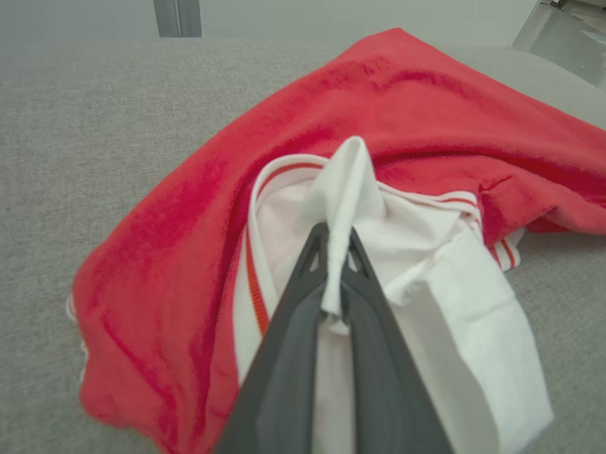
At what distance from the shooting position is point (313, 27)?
0.64m

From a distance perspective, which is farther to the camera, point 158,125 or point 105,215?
point 158,125

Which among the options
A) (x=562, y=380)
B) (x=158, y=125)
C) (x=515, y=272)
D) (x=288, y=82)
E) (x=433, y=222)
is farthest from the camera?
(x=288, y=82)

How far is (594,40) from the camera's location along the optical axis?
99.76 inches

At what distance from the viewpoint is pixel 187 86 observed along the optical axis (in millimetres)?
223

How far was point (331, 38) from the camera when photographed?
66.8 centimetres

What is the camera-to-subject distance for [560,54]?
6.952 ft

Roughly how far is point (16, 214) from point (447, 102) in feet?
0.78

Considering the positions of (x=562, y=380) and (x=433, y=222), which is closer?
(x=433, y=222)

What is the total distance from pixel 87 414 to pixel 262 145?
11.9 cm

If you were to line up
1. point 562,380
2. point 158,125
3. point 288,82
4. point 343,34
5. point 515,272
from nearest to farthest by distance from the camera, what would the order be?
point 562,380 < point 515,272 < point 158,125 < point 288,82 < point 343,34

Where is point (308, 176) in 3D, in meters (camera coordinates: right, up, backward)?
(0.003, 0.021, -0.131)

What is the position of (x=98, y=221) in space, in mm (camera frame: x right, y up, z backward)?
(-92, 3, -144)

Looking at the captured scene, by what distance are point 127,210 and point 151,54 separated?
17.4cm

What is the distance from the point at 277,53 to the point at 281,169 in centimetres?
21.9

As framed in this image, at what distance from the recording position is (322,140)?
0.15 meters

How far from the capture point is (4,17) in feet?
1.47

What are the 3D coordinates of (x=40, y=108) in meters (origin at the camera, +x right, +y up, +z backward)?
(-0.158, 0.072, -0.187)

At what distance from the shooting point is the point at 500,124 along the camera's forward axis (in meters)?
0.19

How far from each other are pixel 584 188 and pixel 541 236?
0.04 metres

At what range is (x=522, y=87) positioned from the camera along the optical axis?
336mm

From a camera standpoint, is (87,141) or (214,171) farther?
(87,141)
